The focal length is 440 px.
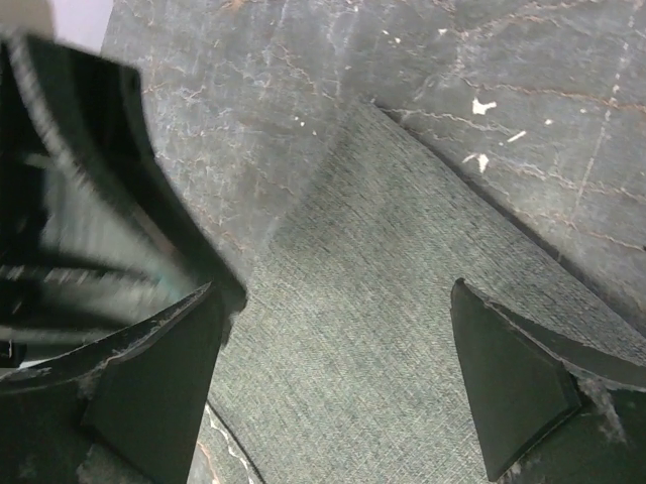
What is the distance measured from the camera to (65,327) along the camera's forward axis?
15.4cm

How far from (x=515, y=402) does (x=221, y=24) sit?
1.152 feet

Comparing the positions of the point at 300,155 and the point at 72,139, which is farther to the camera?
the point at 300,155

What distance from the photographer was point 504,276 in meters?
0.179

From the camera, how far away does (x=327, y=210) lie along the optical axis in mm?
254

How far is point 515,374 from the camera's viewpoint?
3.58 inches

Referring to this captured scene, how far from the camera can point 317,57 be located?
268mm

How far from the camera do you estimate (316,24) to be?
27.0 centimetres

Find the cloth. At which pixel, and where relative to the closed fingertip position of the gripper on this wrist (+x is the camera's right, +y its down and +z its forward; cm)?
(369, 333), offset (2.0, 3.0, 7.7)

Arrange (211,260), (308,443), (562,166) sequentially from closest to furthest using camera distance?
1. (562,166)
2. (211,260)
3. (308,443)

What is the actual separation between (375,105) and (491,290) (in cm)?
11.5

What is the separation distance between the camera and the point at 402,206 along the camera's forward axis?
0.217m

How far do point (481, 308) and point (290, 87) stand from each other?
0.216m

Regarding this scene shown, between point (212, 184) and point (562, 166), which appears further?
point (212, 184)

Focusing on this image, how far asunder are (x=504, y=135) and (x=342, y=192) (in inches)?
3.66

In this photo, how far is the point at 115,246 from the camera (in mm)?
156

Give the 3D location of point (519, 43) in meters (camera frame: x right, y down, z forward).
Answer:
(0.083, -0.084, 0.180)

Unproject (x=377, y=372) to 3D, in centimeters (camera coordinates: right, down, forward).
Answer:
(2.8, 6.7, 22.1)
